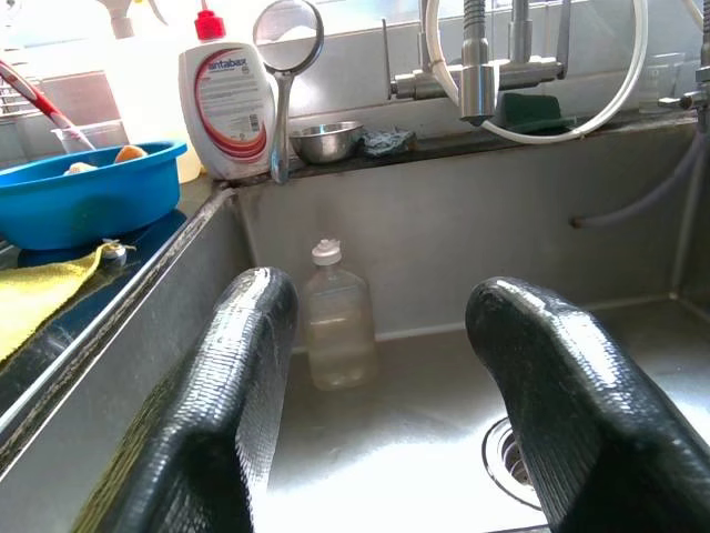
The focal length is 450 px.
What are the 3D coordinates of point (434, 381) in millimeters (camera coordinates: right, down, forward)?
(85, 130, 510)

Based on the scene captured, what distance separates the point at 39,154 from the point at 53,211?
10.77 inches

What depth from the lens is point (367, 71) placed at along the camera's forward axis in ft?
1.624

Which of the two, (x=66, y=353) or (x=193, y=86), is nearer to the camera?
(x=66, y=353)

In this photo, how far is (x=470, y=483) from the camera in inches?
15.36

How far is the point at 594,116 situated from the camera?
535 millimetres

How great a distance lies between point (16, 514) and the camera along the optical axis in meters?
0.146

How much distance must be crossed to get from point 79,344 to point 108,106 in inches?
15.39

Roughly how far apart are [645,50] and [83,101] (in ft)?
2.053

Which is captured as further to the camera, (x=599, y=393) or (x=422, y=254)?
(x=422, y=254)

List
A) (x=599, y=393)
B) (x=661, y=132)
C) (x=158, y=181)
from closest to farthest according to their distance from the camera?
(x=599, y=393) < (x=158, y=181) < (x=661, y=132)

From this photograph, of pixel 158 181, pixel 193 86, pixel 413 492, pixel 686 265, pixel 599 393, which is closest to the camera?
pixel 599 393

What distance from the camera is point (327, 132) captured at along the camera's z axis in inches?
18.80

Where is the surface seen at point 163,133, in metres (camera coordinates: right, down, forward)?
(-0.216, -0.148, 0.481)

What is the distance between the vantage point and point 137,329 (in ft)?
0.790

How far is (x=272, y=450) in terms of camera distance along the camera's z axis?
0.249 ft

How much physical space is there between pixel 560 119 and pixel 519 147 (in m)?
0.055

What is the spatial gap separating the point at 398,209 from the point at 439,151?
0.261 feet

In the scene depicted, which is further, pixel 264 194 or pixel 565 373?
pixel 264 194

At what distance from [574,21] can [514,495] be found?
495mm

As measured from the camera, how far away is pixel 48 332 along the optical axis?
0.213m

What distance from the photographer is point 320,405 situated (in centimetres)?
49.9

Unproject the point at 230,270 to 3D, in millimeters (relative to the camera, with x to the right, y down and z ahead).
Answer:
(-128, 2, 433)
